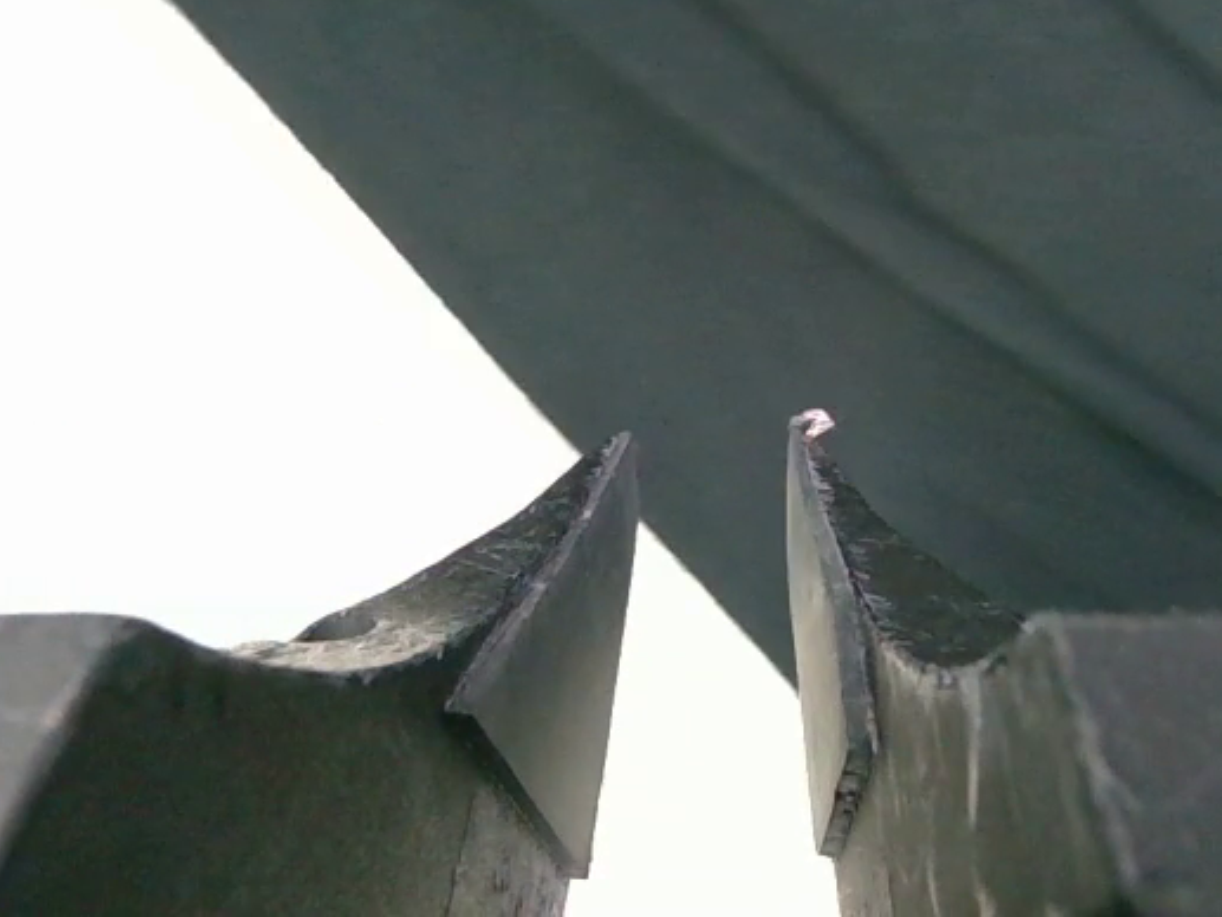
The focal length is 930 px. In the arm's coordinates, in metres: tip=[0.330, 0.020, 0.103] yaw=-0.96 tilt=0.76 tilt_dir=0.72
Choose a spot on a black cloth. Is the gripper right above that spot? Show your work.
Black cloth: pixel (1010, 124)
Where the gripper would land: (765, 374)
Offset right in the picture ~ 0.059 m
Offset up in the picture ~ 0.062 m
Picture right, in the arm's axes = (cos(yaw), sin(yaw)) = (cos(-0.96), sin(-0.96)) = (0.574, -0.819)
Picture up, in the arm's axes = (-sin(yaw), cos(yaw)) = (0.819, 0.574)
Move = offset right * picture right + offset up * picture up = 0.059 * (0.574, -0.819) + 0.062 * (0.819, 0.574) = (0.085, -0.013) m
New position = tip + move = (0.330, 0.020) + (0.085, -0.013) = (0.415, 0.007) m
Distance to move = sqrt(0.085**2 + (-0.013)**2) = 0.086 m
Lined up (within 0.02 m)? 0.086 >= 0.02, so no
